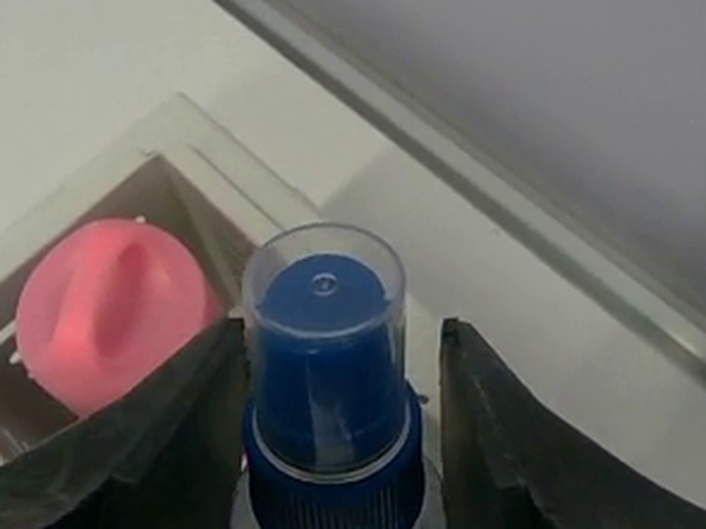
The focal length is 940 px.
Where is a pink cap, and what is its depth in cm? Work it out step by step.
Position in the image: (120, 293)
Edges: (29, 369), (180, 244)
Span in the image = √((180 − 29)² + (369 − 244)²) = 196 px
Actual span ≈ 4.0 cm
Depth = focal length × actual span ÷ span in the image = 940 × 4.0 ÷ 196 = 19.2 cm
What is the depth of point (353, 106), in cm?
40.8
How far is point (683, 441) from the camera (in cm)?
32.6
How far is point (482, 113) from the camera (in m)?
0.40
